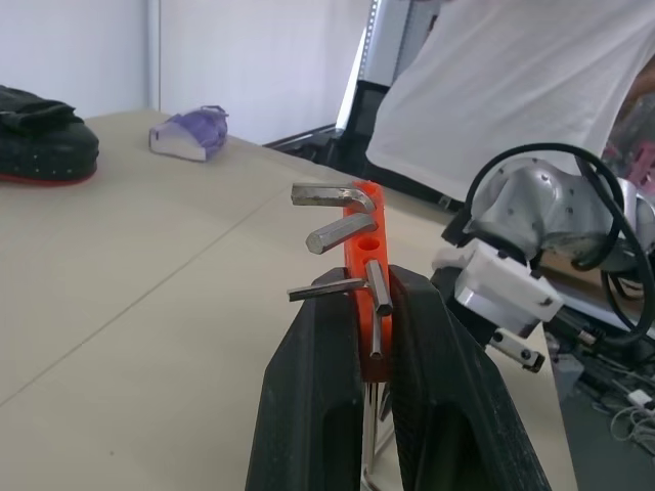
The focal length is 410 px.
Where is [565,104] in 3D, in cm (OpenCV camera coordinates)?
(37.2, -22.0, 63.3)

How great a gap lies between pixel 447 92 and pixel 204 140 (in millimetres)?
445

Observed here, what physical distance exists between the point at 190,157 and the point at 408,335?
0.721 metres

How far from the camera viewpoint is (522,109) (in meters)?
0.674

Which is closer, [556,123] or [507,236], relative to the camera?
[507,236]

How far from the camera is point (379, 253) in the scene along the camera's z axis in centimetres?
8.0

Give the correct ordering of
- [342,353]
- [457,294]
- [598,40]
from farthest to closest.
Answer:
1. [598,40]
2. [457,294]
3. [342,353]

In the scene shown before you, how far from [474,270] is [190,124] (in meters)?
0.621

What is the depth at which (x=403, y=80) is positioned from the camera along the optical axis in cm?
78.6

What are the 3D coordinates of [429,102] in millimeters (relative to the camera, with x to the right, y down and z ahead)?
(189, -266, 760)

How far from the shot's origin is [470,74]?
70.0cm

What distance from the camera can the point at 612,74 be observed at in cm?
58.5

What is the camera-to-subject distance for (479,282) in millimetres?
237

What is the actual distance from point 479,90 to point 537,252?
0.509 meters

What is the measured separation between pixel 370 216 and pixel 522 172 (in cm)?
24.3

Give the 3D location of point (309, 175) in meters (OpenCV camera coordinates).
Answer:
(-0.037, -0.140, 0.822)

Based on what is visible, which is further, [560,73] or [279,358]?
[560,73]

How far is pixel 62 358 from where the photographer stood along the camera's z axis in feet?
1.042

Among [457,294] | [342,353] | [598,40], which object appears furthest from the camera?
[598,40]

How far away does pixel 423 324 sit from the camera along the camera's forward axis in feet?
0.229

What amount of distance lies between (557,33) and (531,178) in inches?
18.49

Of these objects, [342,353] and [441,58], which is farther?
[441,58]

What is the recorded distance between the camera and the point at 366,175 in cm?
89.3
